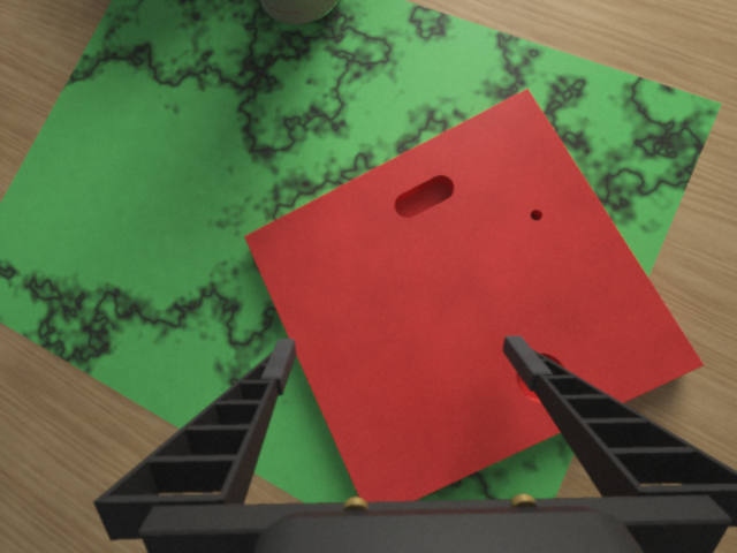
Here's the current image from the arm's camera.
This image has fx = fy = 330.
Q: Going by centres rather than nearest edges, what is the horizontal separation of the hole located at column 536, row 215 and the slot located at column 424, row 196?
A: Approximately 6 cm.
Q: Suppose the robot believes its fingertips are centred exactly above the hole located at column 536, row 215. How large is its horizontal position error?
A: Approximately 9 cm.
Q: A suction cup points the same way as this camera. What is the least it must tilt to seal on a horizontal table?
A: Approximately 9 deg.
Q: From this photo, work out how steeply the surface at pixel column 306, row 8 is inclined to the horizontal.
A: Approximately 90 deg.
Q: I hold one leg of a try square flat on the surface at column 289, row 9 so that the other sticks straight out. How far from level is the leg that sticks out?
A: Approximately 0 deg.
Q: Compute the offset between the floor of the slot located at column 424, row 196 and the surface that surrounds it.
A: Approximately 1 cm.
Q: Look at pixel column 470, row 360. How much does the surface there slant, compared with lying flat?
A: Approximately 0 deg.
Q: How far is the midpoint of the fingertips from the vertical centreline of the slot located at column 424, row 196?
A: Approximately 7 cm.
